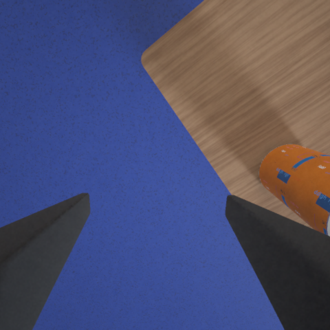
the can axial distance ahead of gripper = 25mm
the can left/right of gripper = right
